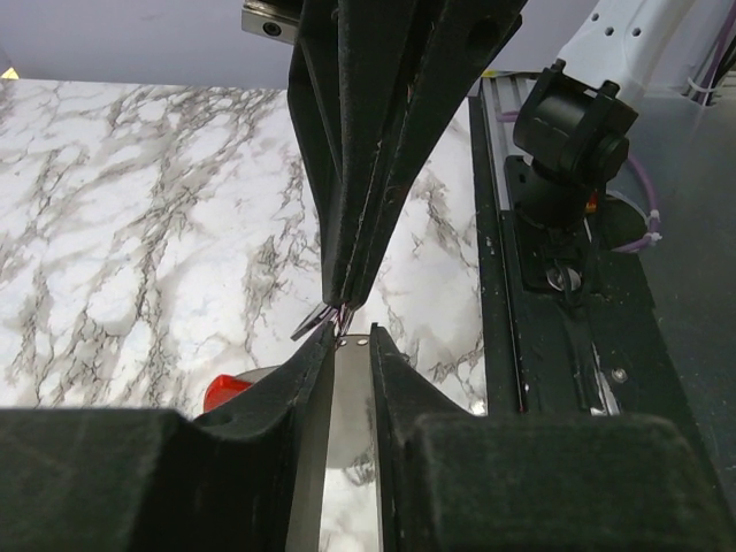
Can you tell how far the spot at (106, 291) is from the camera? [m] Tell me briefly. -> 0.414 m from the camera.
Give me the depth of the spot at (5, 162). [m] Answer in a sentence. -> I'd estimate 0.542 m.
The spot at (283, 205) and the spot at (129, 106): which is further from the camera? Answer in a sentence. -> The spot at (129, 106) is farther.
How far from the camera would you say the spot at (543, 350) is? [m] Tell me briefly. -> Roughly 0.373 m.
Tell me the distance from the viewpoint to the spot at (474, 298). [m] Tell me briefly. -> About 0.407 m.
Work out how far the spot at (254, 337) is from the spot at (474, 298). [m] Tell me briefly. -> About 0.196 m apart.
